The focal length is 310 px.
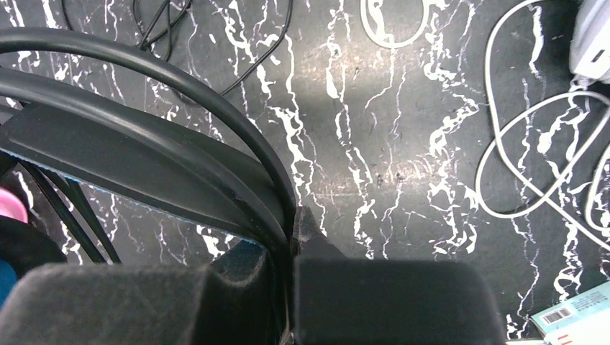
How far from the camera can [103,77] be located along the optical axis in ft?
1.138

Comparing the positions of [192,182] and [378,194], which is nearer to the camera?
[192,182]

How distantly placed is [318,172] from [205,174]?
26.6 centimetres

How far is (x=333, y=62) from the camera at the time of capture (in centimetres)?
31.7

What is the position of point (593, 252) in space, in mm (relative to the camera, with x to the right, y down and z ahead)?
(318, 85, 342)

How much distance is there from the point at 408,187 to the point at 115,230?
0.368m

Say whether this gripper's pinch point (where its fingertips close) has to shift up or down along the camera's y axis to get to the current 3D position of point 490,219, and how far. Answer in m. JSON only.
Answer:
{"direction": "down", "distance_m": 0.031}

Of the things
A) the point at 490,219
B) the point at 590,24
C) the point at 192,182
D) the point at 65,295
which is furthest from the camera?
the point at 490,219

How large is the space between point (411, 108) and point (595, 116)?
0.177m

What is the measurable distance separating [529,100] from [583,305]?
23.9 cm

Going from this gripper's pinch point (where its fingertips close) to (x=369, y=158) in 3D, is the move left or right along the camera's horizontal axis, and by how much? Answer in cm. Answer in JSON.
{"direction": "right", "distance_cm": 7.7}

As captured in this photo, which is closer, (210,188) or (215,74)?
(210,188)

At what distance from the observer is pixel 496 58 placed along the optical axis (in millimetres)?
300

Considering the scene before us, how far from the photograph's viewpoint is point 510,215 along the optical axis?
1.095ft

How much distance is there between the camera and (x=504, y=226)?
13.56 inches

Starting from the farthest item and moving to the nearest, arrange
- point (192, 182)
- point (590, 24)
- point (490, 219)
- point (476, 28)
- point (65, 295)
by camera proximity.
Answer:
point (490, 219) > point (476, 28) > point (590, 24) > point (192, 182) > point (65, 295)

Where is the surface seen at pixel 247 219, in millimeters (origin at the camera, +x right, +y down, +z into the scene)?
(-18, 13, 96)

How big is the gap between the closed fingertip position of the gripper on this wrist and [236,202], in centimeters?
5.8

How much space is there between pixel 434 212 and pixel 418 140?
0.085 m

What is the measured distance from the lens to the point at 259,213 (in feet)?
0.308

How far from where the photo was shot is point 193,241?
15.46 inches

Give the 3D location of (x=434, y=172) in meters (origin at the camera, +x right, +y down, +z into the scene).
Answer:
(0.140, -0.003, 0.337)

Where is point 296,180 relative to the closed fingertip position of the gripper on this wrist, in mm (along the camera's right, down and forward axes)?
(-2, -13, 206)

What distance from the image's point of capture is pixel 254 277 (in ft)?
0.211

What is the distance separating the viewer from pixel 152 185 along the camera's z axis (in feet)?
0.290

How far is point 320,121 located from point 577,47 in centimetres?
23.1

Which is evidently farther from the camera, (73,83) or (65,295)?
(73,83)
